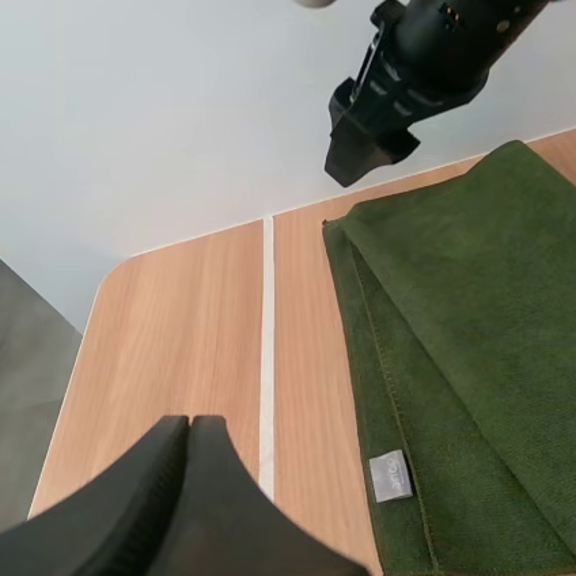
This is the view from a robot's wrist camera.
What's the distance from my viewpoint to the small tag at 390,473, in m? ~0.350 m.
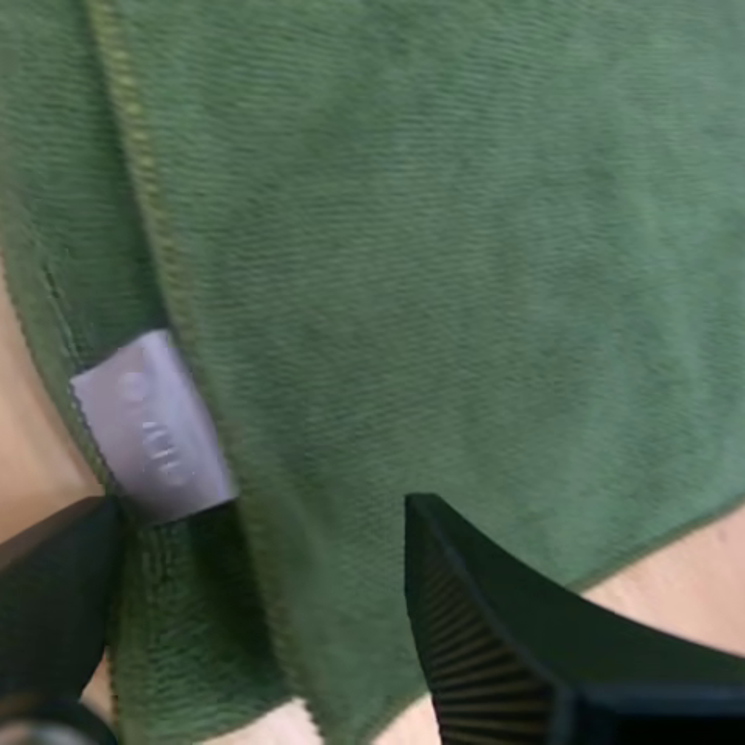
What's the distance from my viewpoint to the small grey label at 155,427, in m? ~0.122 m.
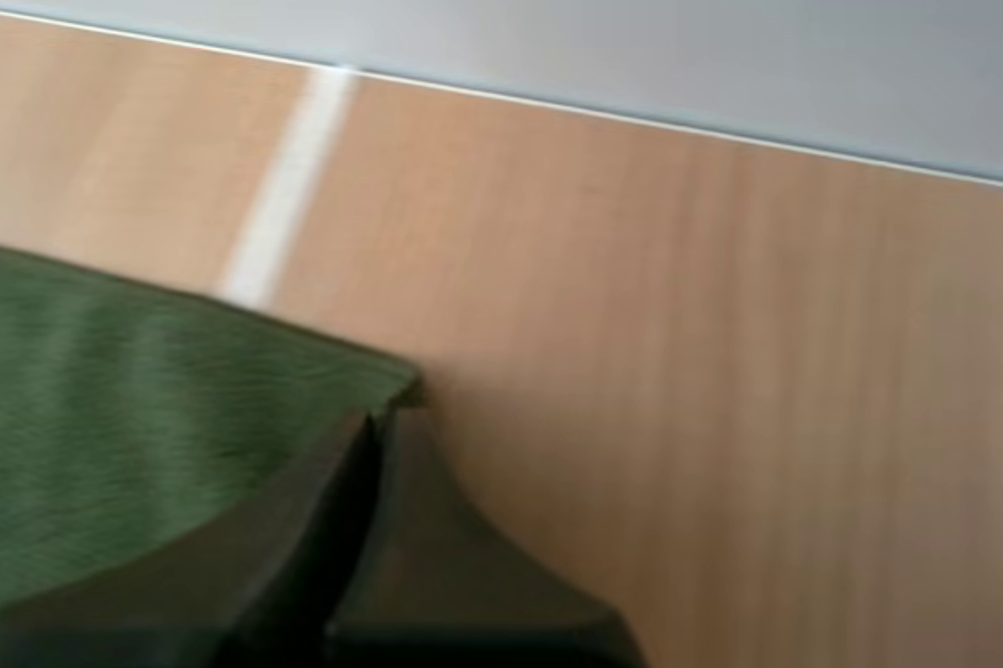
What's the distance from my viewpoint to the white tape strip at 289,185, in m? ~0.170 m.
